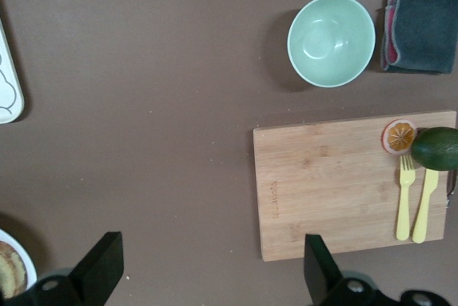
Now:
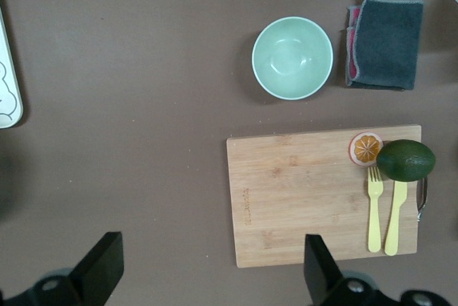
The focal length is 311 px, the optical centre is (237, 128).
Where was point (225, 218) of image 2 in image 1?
[251, 212]
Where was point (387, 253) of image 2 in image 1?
[414, 240]
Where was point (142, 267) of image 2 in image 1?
[163, 265]
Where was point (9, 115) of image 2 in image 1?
[9, 109]
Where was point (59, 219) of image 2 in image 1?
[71, 220]
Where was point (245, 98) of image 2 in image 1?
[274, 84]
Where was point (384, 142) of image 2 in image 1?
[418, 129]
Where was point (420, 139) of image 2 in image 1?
[454, 126]
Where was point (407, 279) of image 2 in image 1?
[431, 265]
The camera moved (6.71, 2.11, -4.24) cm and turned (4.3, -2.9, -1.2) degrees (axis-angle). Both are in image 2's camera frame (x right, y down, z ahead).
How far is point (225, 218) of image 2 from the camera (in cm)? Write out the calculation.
In image 1: (251, 212)
Lens distortion: small
With the camera's turn undone = (251, 212) rotated by (-4.3, 2.9, 1.2) degrees = (265, 238)
Disparity in x = 265 - 225 = 40 px
Pixels from centre = 265 - 237 = 28 px
Depth = (focal length · move right - pixels from centre · move ahead) / disparity = (311 · 6.71 - 28 · (-4.24)) / 40 = (2086.81 - (-118.72)) / 40 = 2205.53 / 40 = 55.1 cm
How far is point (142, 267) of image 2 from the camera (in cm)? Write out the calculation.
In image 1: (163, 265)
Lens distortion: small
With the camera's turn undone = (163, 265) rotated by (-4.3, 2.9, 1.2) degrees = (174, 291)
Disparity in x = 174 - 142 = 32 px
Pixels from centre = 174 - 237 = -63 px
Depth = (focal length · move right - pixels from centre · move ahead) / disparity = (311 · 6.71 - (-63) · (-4.24)) / 32 = (2086.81 - 267.12) / 32 = 1819.69 / 32 = 56.9 cm
